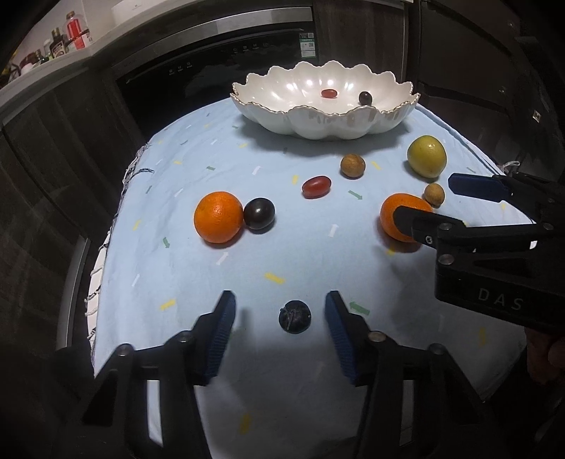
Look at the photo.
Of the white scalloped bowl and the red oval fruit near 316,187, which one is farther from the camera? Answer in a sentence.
I think the white scalloped bowl.
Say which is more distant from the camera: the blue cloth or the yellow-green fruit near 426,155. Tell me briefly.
Probably the yellow-green fruit.
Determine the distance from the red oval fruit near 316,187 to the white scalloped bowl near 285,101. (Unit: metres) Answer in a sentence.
It's about 0.248 m.
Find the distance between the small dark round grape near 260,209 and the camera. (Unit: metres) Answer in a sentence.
It's 0.179 m away.
